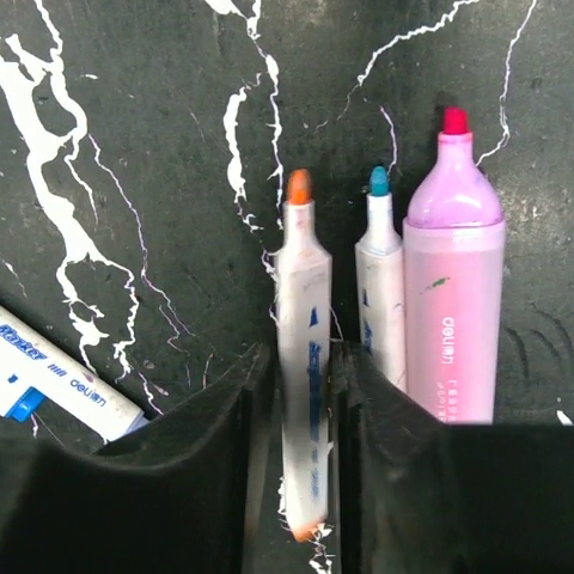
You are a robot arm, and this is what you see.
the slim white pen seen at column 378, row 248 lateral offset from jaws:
2.0 centimeters to the right
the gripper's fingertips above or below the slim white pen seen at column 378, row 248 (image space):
below
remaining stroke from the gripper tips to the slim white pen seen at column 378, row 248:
0.6 centimeters
